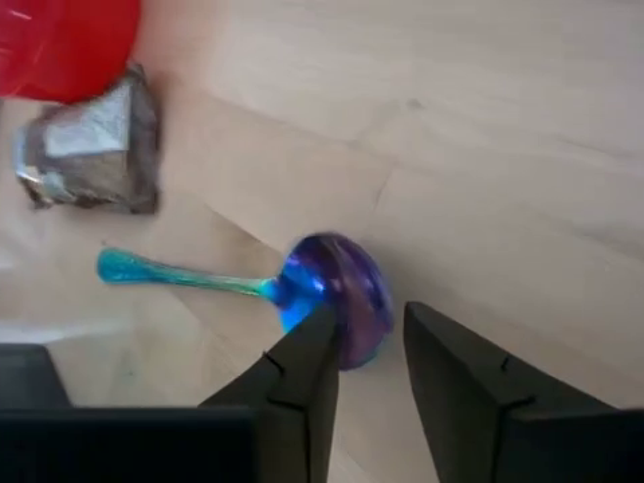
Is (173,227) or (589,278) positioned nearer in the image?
(589,278)

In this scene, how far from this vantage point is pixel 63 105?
10.25 inches

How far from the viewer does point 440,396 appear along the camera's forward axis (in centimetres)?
8.0

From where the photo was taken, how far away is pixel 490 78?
0.123 metres

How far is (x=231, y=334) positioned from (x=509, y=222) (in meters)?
0.119

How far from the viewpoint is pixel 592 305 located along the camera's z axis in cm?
10.3

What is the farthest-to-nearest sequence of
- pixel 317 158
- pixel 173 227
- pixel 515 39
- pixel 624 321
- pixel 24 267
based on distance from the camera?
pixel 24 267 > pixel 173 227 > pixel 317 158 > pixel 515 39 > pixel 624 321

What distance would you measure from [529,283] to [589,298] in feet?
0.046

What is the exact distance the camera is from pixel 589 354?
0.336 feet

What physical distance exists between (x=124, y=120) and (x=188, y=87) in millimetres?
40

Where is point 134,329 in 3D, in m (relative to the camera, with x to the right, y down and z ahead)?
(-0.098, 0.046, 0.228)

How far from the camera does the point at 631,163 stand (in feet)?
0.329

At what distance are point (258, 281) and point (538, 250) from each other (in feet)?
0.342

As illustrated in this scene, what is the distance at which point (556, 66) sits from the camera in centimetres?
11.2

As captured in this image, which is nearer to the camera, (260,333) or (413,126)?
(413,126)

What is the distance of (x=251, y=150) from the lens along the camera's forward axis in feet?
0.601

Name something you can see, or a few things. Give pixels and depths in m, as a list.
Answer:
- brown packet (91, 145): 0.232 m
- spoon (298, 285): 0.128 m

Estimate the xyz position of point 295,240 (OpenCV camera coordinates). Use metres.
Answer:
(-0.010, 0.000, 0.164)
